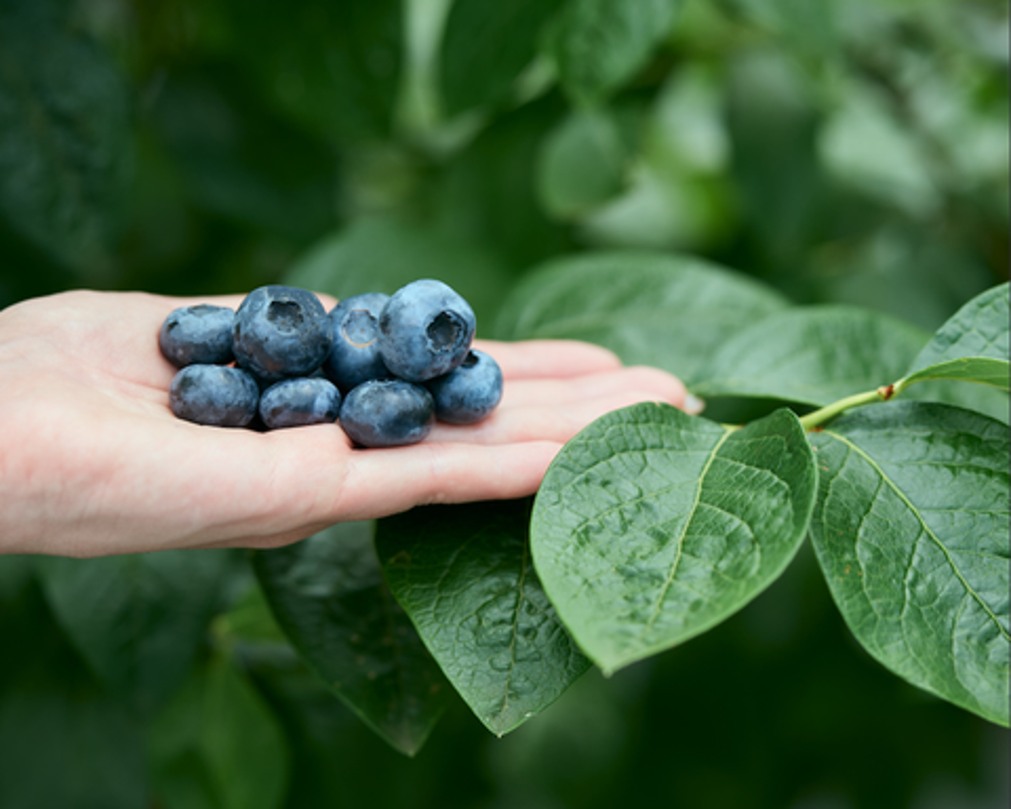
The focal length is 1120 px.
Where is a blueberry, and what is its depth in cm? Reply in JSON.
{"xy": [426, 331], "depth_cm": 18.3}
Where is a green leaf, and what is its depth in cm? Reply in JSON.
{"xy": [639, 306], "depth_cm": 24.1}
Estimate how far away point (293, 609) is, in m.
0.200
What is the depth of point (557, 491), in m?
0.162
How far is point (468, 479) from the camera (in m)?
0.174
